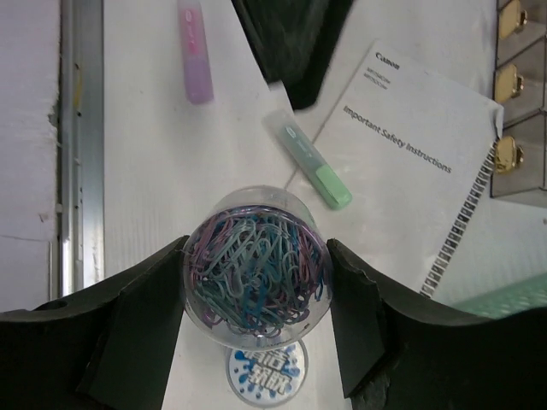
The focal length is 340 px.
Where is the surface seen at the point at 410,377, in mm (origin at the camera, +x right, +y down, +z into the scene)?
(26, 31, 62)

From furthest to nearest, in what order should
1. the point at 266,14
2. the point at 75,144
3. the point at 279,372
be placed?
1. the point at 75,144
2. the point at 279,372
3. the point at 266,14

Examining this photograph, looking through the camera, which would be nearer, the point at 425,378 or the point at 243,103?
the point at 425,378

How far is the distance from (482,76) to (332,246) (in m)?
0.39

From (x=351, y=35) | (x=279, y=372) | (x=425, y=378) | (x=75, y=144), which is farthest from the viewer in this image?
(x=351, y=35)

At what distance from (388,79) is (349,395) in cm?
35.4

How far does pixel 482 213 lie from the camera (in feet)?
1.23

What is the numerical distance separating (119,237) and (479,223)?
15.05 inches

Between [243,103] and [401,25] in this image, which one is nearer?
[243,103]

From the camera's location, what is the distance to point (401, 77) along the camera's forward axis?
1.232 ft

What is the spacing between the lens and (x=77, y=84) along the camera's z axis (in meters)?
0.34

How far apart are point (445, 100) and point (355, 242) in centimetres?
19.3

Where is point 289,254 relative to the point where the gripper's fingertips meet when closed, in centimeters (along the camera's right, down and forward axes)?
(1.2, -0.1, -3.0)

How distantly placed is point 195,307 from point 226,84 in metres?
0.29

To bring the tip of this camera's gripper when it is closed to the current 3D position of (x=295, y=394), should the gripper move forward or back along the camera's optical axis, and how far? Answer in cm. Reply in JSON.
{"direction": "forward", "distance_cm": 10.5}

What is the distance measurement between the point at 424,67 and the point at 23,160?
43.1 cm

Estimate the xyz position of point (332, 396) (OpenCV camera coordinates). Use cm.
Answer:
(5.8, 18.2, 32.4)

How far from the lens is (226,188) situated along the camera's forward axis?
1.114 ft

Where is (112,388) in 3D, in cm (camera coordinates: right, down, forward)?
(-3.7, 4.1, 7.7)

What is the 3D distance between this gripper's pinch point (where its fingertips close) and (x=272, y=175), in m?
0.20

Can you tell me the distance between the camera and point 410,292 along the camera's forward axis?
0.09 metres

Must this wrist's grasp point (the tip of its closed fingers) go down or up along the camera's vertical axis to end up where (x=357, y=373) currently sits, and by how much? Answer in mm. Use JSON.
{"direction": "down", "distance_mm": 31}

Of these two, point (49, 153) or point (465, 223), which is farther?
point (465, 223)

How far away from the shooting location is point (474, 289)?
360 mm

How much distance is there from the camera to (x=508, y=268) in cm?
36.9

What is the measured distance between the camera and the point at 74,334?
6.2 centimetres

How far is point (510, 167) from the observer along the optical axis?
34.5 centimetres
